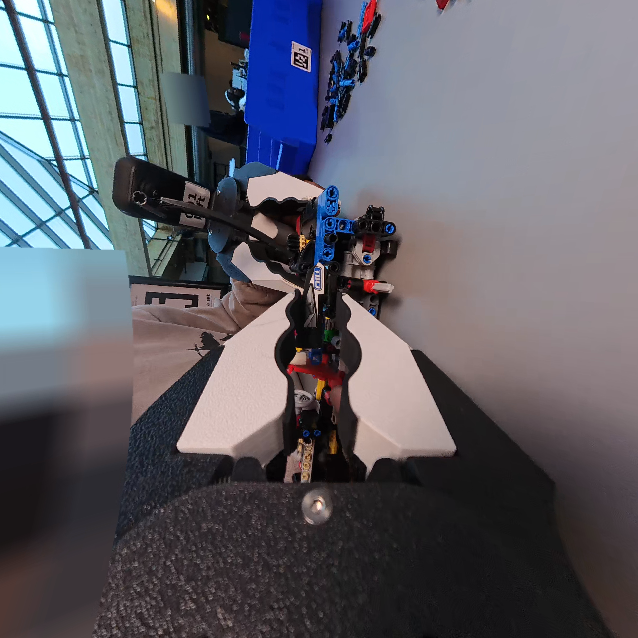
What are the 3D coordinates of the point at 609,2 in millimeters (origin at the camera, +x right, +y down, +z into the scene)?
(76, -83, 70)

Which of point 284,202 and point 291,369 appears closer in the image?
point 291,369

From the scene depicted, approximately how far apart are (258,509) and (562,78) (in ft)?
0.458

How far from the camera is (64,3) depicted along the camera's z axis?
11.250 feet

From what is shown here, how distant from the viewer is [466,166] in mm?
114

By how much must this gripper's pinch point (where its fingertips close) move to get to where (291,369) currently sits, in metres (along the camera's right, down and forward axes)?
(-0.017, 0.046, 0.013)

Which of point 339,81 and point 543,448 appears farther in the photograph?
point 339,81

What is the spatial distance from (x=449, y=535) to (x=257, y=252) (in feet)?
0.748

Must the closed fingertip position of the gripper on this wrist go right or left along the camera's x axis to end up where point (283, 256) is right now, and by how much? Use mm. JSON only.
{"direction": "left", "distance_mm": 35}

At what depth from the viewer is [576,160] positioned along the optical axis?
75 millimetres

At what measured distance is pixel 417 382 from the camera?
0.265 ft

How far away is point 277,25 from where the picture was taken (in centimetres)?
38.5

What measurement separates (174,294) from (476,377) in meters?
0.926

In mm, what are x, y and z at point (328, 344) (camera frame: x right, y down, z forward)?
(6, 15, 157)

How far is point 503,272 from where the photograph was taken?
0.309ft

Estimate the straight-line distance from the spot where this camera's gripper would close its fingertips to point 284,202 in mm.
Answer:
96

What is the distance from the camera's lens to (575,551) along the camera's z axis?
2.73 inches

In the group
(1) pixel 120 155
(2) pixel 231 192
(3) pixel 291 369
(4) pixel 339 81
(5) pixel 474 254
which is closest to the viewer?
(5) pixel 474 254

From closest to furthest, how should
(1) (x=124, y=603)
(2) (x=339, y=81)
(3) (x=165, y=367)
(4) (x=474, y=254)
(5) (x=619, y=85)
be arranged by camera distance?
(1) (x=124, y=603) → (5) (x=619, y=85) → (4) (x=474, y=254) → (2) (x=339, y=81) → (3) (x=165, y=367)

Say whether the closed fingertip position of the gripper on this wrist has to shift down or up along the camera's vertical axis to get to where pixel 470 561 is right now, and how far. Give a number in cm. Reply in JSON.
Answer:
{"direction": "down", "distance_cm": 5.4}

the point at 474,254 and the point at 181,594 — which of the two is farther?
the point at 474,254

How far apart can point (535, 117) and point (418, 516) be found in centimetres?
12.1

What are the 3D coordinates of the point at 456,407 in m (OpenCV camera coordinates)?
(0.038, 0.024, 0.073)

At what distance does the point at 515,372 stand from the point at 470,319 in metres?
0.026

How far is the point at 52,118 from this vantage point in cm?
454.5

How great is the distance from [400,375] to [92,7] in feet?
20.054

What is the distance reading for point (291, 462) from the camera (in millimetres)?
297
